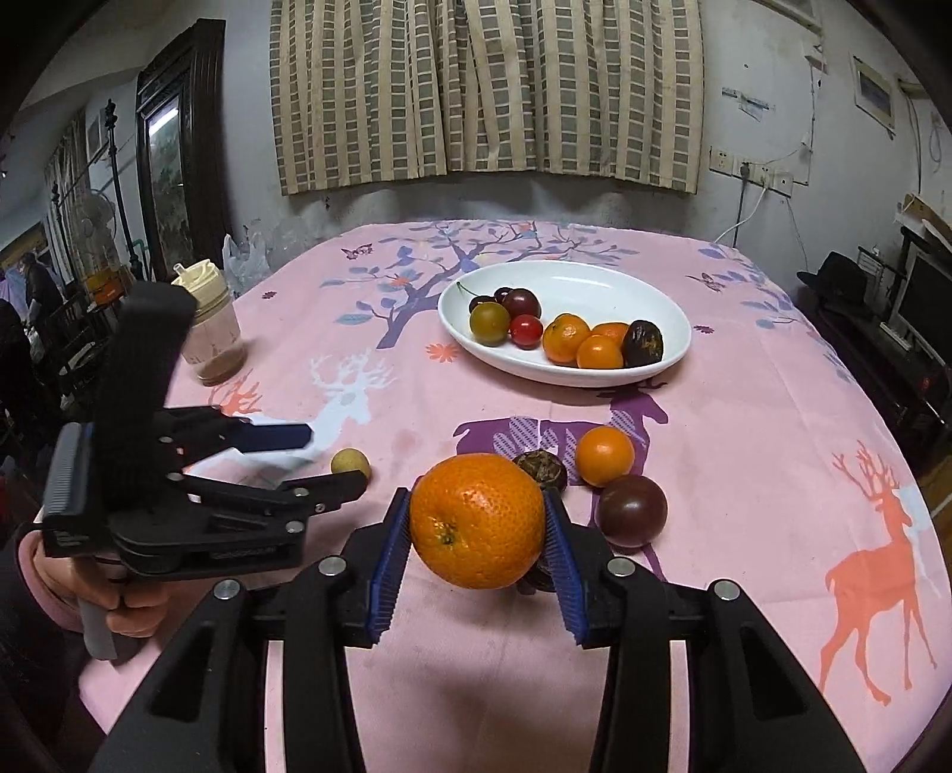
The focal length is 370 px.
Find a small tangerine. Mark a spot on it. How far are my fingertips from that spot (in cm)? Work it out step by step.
Where the fingertips would meet: at (481, 506), depth ≈ 12.9 cm
Small tangerine: at (604, 456), depth ≈ 20.6 cm
Forward = object depth - fingertip depth = 20.6 - 12.9 = 7.7 cm
Right of the fingertips ≈ 7.3 cm
Down from the fingertips ≈ -0.6 cm
Total distance = sqrt(forward^2 + right^2 + down^2) = sqrt(7.7^2 + 7.3^2 + (-0.6)^2) = 10.6 cm
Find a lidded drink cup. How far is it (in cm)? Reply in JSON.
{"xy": [208, 324], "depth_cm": 29.2}
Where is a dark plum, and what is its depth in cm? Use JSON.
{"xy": [632, 509], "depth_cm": 17.2}
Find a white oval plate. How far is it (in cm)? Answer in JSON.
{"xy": [595, 279], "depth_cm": 43.0}
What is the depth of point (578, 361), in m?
0.278
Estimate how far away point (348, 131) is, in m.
0.948
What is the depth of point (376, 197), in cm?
113.1
